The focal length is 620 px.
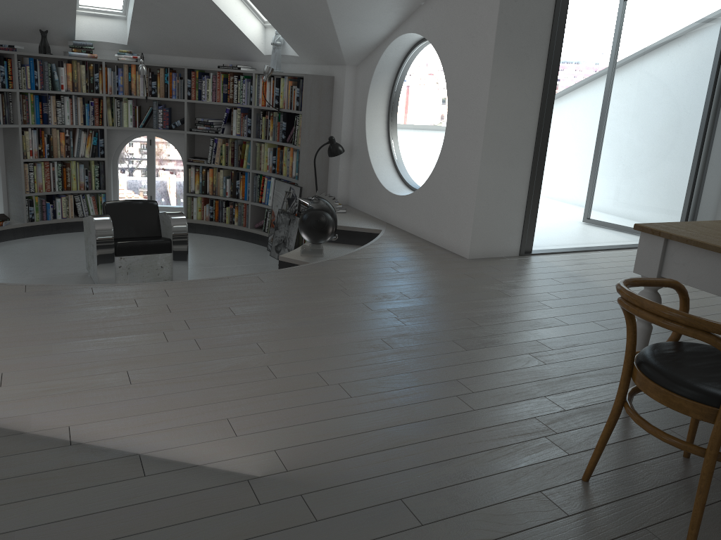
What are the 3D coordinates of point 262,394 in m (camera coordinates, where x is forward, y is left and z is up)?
(2.57, 0.40, -0.59)

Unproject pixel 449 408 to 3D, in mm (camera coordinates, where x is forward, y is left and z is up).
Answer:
(2568, -366, -649)

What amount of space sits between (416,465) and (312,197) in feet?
11.1

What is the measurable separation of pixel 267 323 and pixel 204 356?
517 mm

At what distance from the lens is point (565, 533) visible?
1873 mm

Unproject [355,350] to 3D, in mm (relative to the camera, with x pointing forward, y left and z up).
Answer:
(3070, 23, -489)

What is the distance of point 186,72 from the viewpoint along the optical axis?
749cm

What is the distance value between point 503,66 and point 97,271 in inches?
151

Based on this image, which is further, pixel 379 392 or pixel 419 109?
pixel 419 109

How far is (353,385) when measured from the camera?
8.88 feet

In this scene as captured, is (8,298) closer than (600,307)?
Yes

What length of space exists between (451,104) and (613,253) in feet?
6.56

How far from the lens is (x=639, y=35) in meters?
34.5

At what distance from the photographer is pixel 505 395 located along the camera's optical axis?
107 inches

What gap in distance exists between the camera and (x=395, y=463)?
216 cm

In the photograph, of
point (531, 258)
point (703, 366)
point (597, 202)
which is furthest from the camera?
point (597, 202)

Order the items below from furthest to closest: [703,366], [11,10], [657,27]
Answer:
[657,27], [11,10], [703,366]

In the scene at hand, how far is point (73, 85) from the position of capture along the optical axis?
7.20 m

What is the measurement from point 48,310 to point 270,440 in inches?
67.4

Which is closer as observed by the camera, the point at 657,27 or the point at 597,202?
the point at 597,202

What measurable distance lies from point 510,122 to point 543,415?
284 cm

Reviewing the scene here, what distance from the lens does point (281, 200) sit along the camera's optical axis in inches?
281

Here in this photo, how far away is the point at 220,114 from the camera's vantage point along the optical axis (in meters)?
7.87
